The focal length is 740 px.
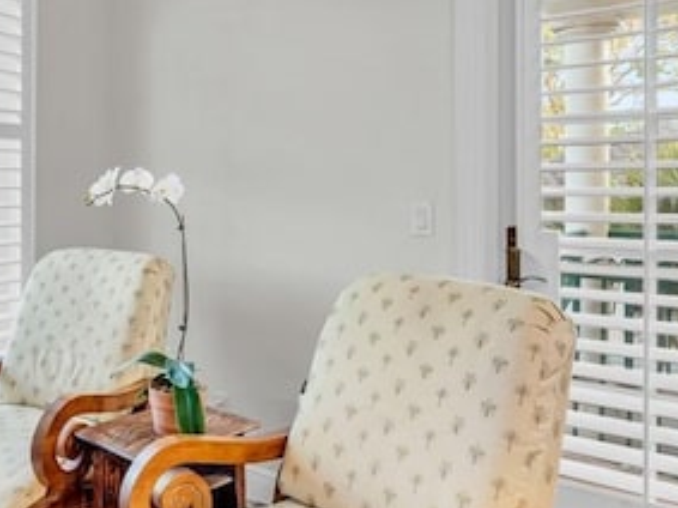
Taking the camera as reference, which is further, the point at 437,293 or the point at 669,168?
the point at 669,168

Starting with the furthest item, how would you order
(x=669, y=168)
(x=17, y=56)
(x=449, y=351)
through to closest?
(x=17, y=56) > (x=669, y=168) > (x=449, y=351)

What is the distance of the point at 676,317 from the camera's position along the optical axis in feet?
7.49

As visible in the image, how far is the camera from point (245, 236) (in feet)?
9.83

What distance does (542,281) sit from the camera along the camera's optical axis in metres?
2.47

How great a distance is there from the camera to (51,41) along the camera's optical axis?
3030 millimetres

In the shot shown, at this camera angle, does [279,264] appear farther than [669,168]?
Yes

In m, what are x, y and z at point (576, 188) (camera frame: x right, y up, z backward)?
(0.67, 0.20, -2.39)

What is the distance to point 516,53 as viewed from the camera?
8.13ft

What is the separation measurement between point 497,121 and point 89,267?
1455 millimetres

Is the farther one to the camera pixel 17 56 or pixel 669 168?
pixel 17 56

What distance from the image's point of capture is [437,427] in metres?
1.69

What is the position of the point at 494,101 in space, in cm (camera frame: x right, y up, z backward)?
(47, 49, -250)

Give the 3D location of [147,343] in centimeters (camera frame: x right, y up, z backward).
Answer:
(-64, -30, -240)

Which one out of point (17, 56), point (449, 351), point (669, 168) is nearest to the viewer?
point (449, 351)

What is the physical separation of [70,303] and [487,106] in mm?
1540

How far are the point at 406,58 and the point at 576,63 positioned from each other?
1.72ft

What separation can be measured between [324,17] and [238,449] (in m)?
1.65

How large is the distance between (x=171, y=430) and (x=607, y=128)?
4.95 ft

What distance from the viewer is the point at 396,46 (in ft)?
8.57

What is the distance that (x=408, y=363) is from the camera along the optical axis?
179cm

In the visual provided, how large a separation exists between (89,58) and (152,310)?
1.46 m

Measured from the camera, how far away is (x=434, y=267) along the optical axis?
2.60 m
